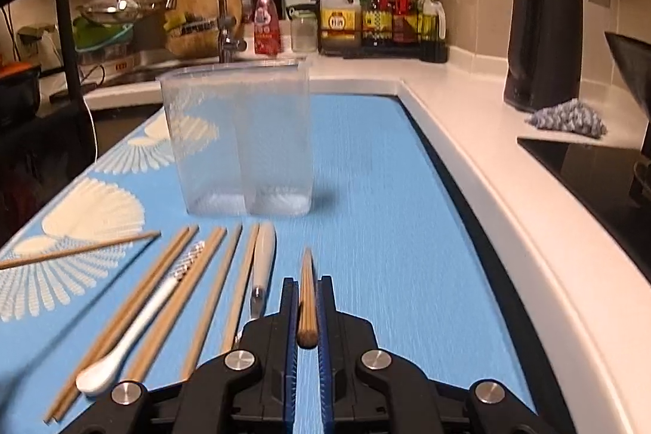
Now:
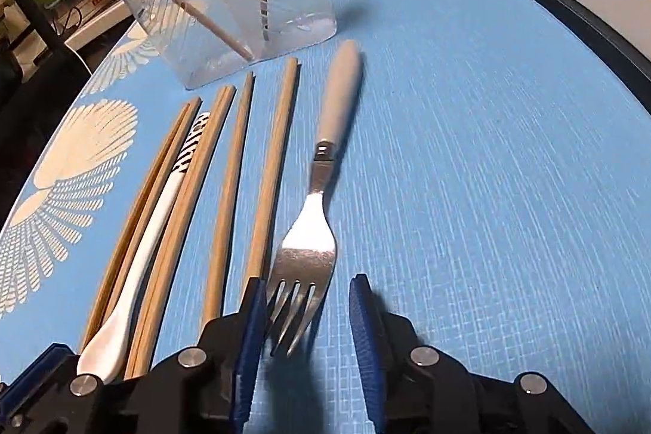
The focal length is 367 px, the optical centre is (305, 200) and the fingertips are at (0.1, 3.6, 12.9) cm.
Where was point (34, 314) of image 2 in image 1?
[28, 332]
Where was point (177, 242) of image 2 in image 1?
[165, 326]
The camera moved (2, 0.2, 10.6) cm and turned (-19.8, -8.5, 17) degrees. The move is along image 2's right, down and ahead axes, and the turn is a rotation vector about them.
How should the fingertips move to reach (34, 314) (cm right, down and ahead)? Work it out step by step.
Same point in image 1: (28, 332)
Lens distortion: too large to triangulate
Depth ≈ 19.2 cm
Right of the camera ≈ -18.7 cm
Down from the camera ≈ 7.9 cm
From the fingertips = (right, down, depth) - fingertips = (-18.7, 7.9, 19.2) - (0.1, 3.6, 12.9) = (-18.8, 4.3, 6.3) cm
If I closed now, would that point be between the fingertips? no
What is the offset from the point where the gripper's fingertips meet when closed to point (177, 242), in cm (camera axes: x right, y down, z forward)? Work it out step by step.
Same point in image 1: (165, 326)
Lens distortion: noticeable, but triangulation still works here
With the camera's turn undone = (165, 326) rotated by (19.8, 8.5, -17) degrees = (252, 218)
Shift in x = 252 - 177 = 75 px
Pixels from centre = 252 - 305 = -53 px
Depth = (focal length · move right - pixels from centre · move ahead) / shift = (367 · 2 - (-53) · 10.6) / 75 = (734 - (-561.8)) / 75 = 1295.8 / 75 = 17.3 cm
Right of the camera ≈ -6.3 cm
Down from the camera ≈ 2.1 cm
From the fingertips = (right, down, depth) - fingertips = (-6.3, 2.1, 17.3) - (0.1, 3.6, 12.9) = (-6.4, -1.5, 4.4) cm
If I closed now, would that point be between the fingertips? no
